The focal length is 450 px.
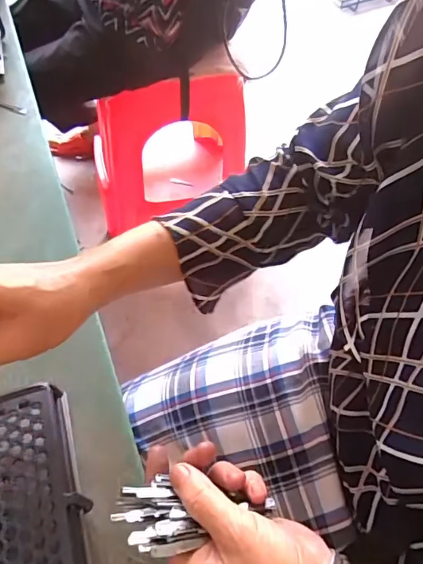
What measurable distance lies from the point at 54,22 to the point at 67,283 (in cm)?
100.6

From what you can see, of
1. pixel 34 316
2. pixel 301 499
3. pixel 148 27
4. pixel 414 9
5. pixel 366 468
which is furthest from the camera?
pixel 148 27

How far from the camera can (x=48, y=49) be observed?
0.817 meters

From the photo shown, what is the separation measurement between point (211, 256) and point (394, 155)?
149 millimetres

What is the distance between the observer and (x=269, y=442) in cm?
43.8

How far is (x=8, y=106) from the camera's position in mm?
630

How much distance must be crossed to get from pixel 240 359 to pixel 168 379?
0.264 ft

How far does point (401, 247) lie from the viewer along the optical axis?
0.301 m

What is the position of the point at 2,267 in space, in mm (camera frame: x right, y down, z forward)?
(-127, -9, 279)

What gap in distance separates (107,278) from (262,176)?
15.7 cm

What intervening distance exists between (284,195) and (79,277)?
175 millimetres

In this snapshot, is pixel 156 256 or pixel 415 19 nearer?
pixel 415 19

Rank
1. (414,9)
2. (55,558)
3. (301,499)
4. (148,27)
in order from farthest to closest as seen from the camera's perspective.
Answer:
(148,27)
(301,499)
(55,558)
(414,9)

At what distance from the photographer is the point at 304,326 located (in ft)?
1.603

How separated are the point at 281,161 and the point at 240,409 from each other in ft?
0.798

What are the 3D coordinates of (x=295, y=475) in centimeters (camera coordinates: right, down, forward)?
(7.9, 17.9, 42.5)

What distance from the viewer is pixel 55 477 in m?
0.324

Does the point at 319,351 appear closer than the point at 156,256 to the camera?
No

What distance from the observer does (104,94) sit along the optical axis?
88.1 cm

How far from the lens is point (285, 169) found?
35.9 cm

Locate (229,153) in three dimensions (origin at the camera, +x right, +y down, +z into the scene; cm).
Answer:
(4.8, -33.1, 113.9)

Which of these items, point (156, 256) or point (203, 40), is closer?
point (156, 256)

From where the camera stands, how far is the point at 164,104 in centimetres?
91.9
